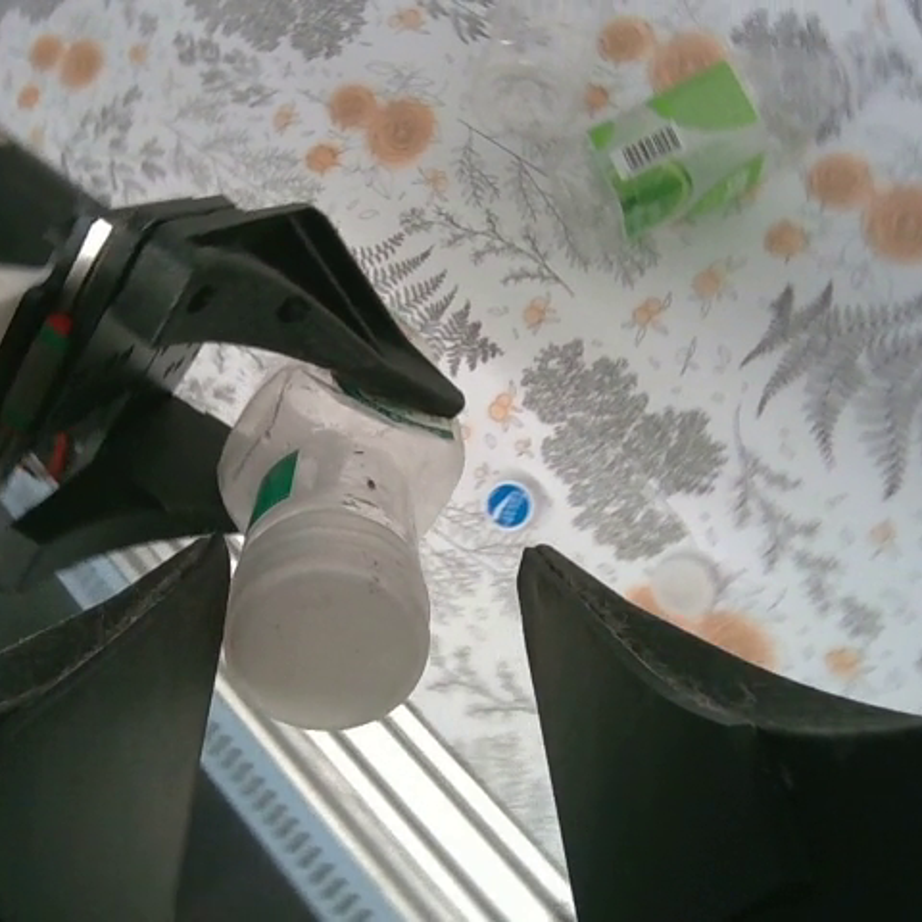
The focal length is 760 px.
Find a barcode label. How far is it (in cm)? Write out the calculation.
Position in the image: (634, 158)
Opposite edges: (618, 166), (678, 136)
Span in the image = sqrt((678 - 618)^2 + (166 - 136)^2) = 67 px
True span ≈ 3.1 cm
Depth = focal length * true span / span in the image = 760 * 3.1 / 67 = 35.2 cm
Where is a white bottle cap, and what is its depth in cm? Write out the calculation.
Position in the image: (327, 638)
Opposite edges: (327, 511), (327, 728)
Span in the image = 728 - 511 = 217 px
True span ≈ 4.3 cm
Depth = focal length * true span / span in the image = 760 * 4.3 / 217 = 15.1 cm
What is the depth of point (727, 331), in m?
0.41
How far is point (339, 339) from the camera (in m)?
0.20
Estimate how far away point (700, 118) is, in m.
0.37
